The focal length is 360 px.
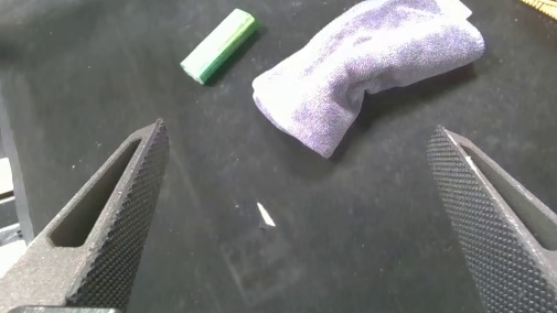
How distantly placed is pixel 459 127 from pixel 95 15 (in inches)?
16.80

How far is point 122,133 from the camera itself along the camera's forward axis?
34.3 centimetres

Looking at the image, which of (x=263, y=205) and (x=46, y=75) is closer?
(x=263, y=205)

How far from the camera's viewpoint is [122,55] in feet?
1.283

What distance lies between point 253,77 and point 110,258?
0.896 ft

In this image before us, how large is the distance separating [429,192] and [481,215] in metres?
0.164

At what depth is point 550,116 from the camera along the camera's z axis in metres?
0.252

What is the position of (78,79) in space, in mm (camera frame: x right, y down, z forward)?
(-223, -86, 392)

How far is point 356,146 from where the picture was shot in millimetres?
280

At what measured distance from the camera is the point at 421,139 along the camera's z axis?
269 mm

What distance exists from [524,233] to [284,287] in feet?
0.624

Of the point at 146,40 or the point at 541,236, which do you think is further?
the point at 146,40

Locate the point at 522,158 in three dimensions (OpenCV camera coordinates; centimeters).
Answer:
(16.6, 0.1, 24.5)

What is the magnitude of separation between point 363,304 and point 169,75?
27.6cm

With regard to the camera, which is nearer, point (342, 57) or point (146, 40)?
point (342, 57)

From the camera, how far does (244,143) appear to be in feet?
1.003

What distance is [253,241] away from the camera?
268mm

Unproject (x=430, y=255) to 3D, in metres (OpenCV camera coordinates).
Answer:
(0.099, 0.064, 0.234)

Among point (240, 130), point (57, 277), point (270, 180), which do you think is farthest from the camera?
point (240, 130)

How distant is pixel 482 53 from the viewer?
286 mm

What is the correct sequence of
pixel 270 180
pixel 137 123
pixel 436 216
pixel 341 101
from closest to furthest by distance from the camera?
pixel 436 216 < pixel 341 101 < pixel 270 180 < pixel 137 123

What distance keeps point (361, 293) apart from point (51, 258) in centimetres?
20.4

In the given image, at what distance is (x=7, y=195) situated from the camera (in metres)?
0.396
